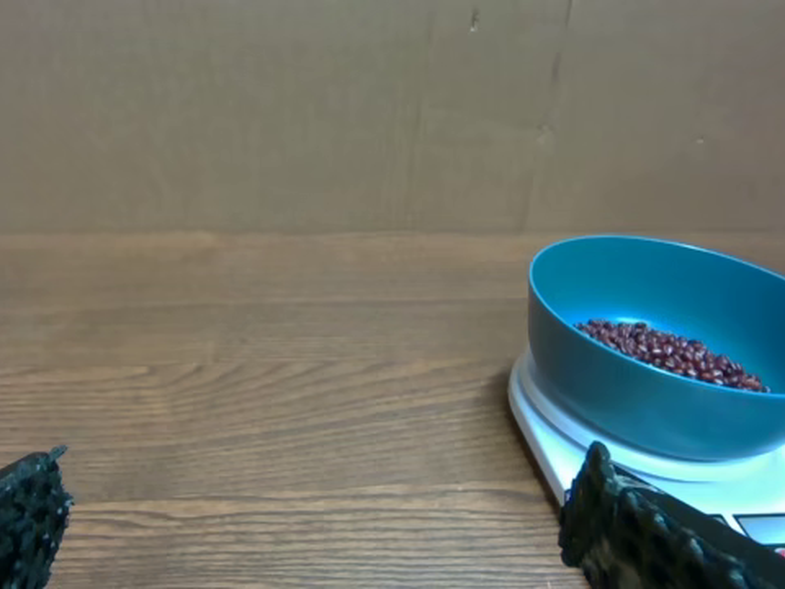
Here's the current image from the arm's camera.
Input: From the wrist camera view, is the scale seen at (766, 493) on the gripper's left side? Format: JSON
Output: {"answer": false}
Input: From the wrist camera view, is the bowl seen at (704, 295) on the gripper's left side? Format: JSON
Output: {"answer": false}
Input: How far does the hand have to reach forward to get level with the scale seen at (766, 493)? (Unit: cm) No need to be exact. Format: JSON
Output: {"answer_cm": 13}
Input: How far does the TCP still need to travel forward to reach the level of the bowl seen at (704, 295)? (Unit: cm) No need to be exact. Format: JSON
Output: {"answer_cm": 25}
